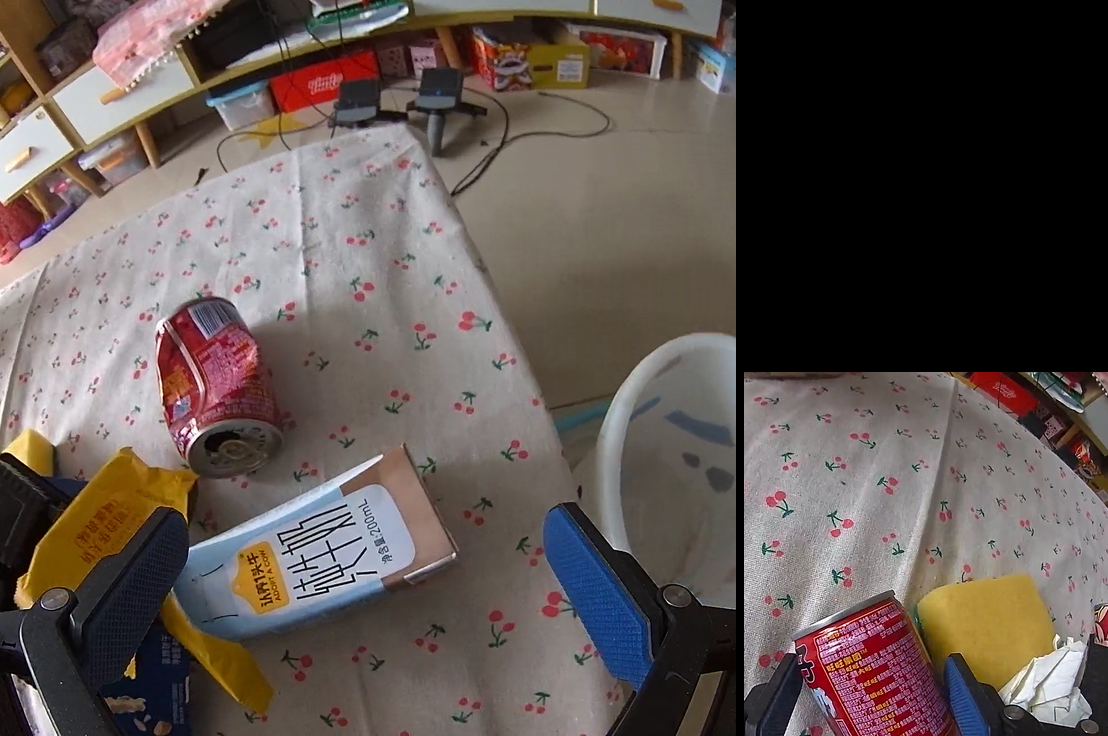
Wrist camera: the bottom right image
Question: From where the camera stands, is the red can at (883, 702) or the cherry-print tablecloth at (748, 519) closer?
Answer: red can

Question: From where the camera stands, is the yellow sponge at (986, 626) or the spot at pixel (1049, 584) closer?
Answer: yellow sponge at (986, 626)

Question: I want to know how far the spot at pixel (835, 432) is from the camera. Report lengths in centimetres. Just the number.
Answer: 16.7

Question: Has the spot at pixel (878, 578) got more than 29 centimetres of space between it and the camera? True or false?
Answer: False.

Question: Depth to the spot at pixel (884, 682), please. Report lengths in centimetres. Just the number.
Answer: 8.7

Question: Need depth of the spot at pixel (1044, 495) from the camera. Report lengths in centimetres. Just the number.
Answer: 27.1

